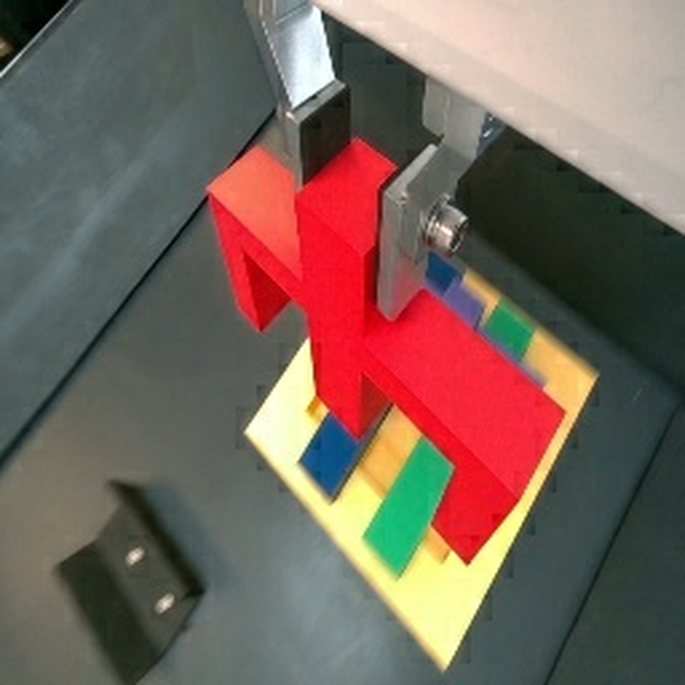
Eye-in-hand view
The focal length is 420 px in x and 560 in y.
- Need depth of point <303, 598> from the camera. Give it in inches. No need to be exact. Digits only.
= 16
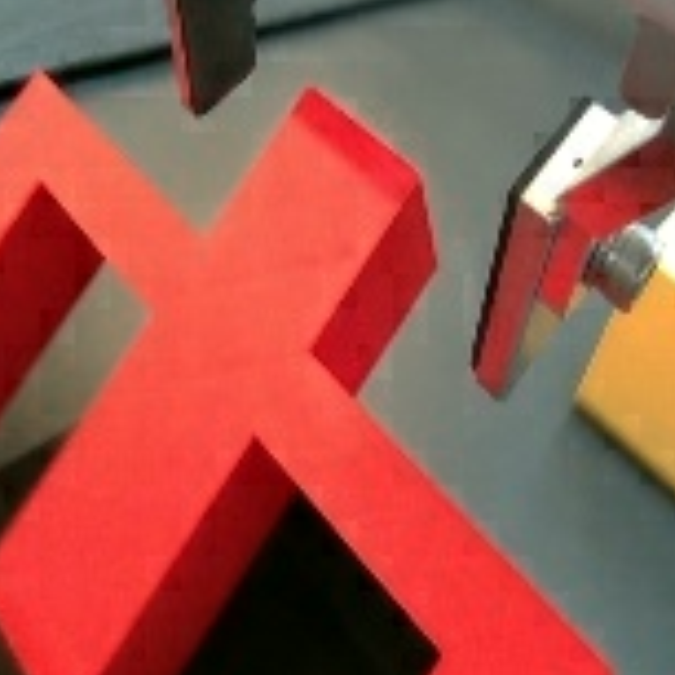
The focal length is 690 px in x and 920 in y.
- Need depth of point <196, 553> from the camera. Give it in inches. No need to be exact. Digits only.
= 5
